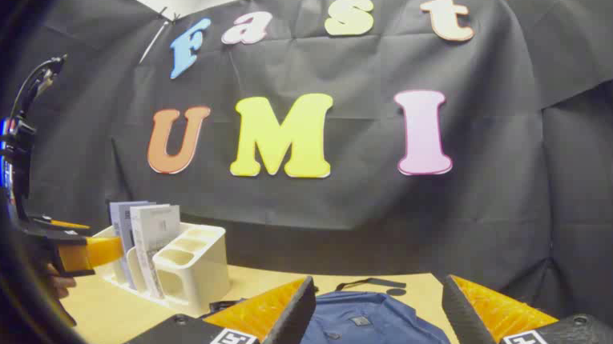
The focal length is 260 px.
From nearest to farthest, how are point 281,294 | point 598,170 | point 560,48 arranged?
point 281,294, point 598,170, point 560,48

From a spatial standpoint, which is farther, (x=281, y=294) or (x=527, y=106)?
(x=527, y=106)

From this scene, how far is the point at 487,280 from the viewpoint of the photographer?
0.612 meters

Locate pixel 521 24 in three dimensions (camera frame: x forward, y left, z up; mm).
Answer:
(606, -756, 689)

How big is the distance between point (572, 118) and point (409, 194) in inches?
22.76

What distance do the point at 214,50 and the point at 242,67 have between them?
0.880 feet

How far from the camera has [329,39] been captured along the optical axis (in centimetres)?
92.8

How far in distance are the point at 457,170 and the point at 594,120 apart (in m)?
0.468

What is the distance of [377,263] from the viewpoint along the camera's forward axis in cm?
74.2

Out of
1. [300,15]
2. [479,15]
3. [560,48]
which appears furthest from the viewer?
[300,15]

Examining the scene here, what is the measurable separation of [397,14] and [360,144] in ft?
2.251

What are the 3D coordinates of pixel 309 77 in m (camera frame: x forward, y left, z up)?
(0.910, 0.004, 0.391)

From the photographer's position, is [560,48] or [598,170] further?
[560,48]

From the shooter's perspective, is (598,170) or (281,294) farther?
(598,170)

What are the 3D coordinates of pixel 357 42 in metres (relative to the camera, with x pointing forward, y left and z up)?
(0.887, -0.163, 0.569)

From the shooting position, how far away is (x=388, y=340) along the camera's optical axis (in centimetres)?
32.8

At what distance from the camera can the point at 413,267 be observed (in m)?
0.716

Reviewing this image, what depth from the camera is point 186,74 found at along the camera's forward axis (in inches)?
43.77

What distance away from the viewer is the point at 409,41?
2.709ft

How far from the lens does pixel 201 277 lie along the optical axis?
1.637ft

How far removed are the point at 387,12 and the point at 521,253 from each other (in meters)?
1.171

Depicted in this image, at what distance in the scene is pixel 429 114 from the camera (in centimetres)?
71.5

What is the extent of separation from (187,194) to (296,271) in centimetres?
52.0
